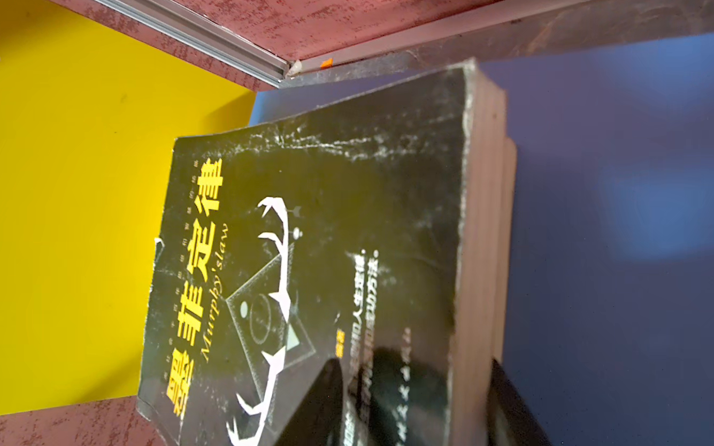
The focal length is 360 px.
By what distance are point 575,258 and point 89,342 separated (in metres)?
0.264

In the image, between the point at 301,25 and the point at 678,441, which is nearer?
the point at 678,441

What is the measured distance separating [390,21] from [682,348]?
0.401m

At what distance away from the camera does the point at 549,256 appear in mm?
99

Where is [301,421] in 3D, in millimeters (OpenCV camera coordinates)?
(-10, 36, 79)

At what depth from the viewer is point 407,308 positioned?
0.264 ft

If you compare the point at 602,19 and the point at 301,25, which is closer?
the point at 602,19

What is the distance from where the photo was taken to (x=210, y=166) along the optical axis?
0.589 ft

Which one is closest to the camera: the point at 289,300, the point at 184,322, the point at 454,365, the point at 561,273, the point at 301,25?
the point at 454,365

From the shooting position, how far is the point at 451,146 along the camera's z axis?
73mm

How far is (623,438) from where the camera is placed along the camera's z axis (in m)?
0.083

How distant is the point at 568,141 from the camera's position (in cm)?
9.8

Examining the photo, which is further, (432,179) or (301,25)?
(301,25)

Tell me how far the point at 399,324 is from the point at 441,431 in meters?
0.020

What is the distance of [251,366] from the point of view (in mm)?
136

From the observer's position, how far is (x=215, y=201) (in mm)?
173

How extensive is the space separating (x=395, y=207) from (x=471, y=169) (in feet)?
0.069

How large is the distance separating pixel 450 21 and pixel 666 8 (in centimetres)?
18.6

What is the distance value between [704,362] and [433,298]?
61 mm

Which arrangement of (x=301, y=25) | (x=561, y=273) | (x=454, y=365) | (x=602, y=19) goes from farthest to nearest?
(x=301, y=25) → (x=602, y=19) → (x=561, y=273) → (x=454, y=365)

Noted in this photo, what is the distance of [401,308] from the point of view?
82mm

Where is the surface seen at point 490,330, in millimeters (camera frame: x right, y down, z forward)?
(29, 22, 78)

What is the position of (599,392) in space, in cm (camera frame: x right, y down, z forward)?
(6.1, 3.9, 8.7)
